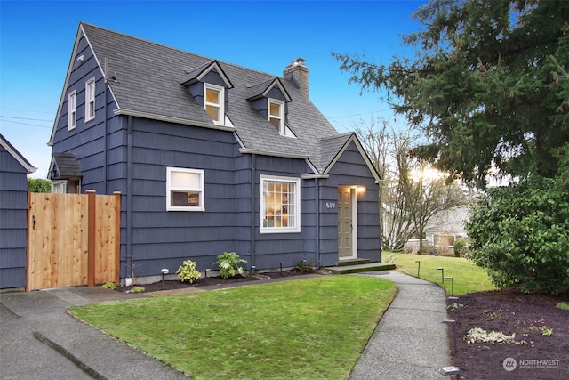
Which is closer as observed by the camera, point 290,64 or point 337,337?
point 337,337

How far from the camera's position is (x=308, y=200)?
12586 millimetres

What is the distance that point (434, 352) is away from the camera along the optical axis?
4840mm

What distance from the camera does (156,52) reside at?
1284cm

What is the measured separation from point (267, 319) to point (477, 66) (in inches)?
265

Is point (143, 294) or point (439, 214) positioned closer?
point (143, 294)

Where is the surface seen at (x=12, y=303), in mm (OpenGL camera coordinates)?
(-4904, -2048, -7176)

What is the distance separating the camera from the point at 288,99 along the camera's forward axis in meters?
13.8

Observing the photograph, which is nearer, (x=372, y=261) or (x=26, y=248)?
(x=26, y=248)

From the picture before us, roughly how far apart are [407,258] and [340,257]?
5949 millimetres

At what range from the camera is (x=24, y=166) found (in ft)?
27.2

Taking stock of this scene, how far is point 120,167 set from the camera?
961 cm

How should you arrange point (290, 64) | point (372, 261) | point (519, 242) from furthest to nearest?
point (290, 64) > point (372, 261) > point (519, 242)

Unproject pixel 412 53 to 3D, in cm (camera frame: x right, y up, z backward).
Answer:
(289, 307, -898)

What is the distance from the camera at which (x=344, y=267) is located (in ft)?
40.9

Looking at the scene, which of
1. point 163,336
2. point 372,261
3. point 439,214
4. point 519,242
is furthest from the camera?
point 439,214

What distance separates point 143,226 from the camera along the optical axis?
9.72 meters

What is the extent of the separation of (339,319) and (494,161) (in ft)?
18.2

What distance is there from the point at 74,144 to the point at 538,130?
40.0 ft

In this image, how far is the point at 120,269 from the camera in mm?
9422

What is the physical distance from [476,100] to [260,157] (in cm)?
605

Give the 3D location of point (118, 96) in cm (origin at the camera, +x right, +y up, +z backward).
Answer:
(-409, 230, -984)

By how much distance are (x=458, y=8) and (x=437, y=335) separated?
6831 mm
